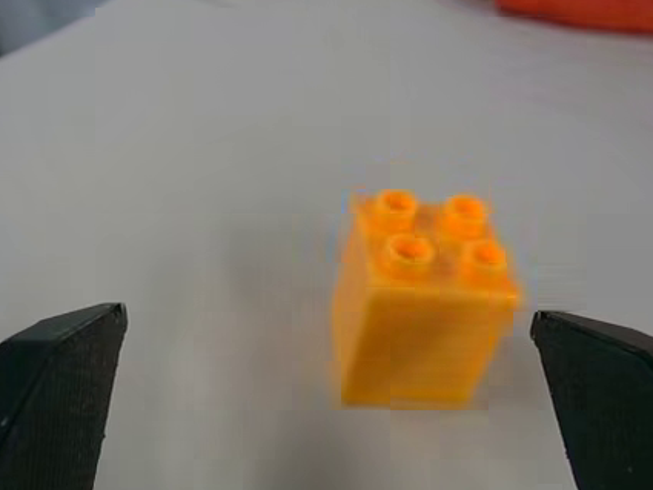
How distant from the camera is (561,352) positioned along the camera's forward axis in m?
0.096

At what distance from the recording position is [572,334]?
94mm

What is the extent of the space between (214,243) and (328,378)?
5.5cm

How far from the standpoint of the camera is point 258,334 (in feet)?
0.499

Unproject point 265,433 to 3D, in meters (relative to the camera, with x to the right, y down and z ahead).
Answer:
(-0.014, 0.042, 0.131)

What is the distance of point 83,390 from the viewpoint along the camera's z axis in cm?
8.1

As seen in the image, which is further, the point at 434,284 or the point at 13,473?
the point at 434,284

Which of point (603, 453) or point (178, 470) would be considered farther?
point (178, 470)

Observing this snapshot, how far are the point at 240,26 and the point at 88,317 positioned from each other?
0.249m

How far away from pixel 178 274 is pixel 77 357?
84 millimetres

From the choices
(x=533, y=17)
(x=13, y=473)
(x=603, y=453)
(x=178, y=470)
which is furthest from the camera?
(x=533, y=17)

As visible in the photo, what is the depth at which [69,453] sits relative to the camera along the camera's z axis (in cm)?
7.4

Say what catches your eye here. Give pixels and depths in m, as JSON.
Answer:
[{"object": "cube", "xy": [421, 297], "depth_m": 0.126}]

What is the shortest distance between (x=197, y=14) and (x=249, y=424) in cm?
24.7

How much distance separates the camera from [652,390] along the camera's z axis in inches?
2.91

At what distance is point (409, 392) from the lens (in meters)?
0.142

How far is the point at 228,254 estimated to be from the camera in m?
0.172

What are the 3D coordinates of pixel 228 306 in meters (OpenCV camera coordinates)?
(-0.026, 0.016, 0.158)
